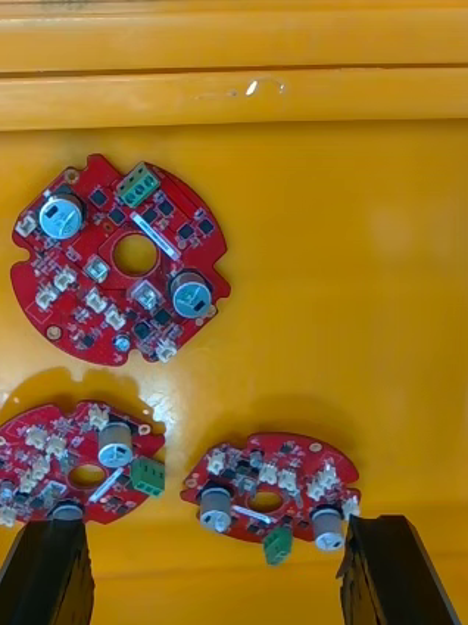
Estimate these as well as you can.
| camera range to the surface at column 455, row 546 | 14 inches |
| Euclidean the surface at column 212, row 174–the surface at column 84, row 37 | 4 inches |
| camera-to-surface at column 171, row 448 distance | 12 inches |
